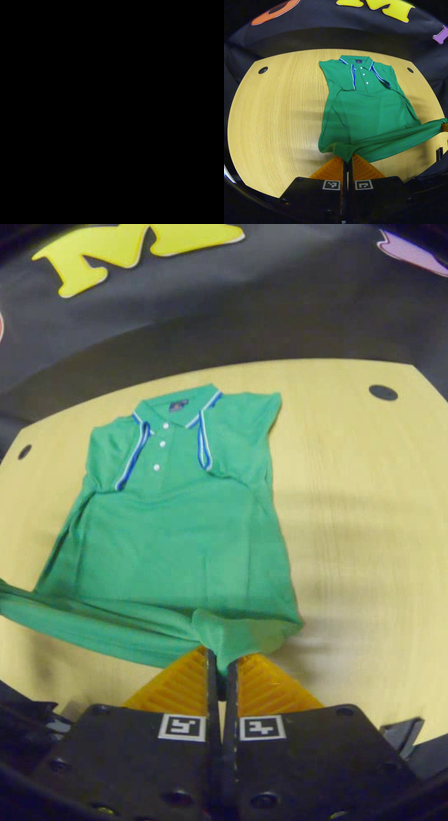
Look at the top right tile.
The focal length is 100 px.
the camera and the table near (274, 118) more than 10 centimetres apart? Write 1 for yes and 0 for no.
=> 1
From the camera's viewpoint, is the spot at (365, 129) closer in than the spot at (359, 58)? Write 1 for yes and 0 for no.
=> 1
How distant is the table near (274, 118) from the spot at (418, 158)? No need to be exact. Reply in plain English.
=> Roughly 53 centimetres.
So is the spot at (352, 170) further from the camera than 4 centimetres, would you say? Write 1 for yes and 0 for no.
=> 1
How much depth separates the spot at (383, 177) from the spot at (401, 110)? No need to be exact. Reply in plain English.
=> Approximately 24 centimetres.
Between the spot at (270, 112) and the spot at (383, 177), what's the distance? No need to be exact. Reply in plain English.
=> It's about 35 centimetres.
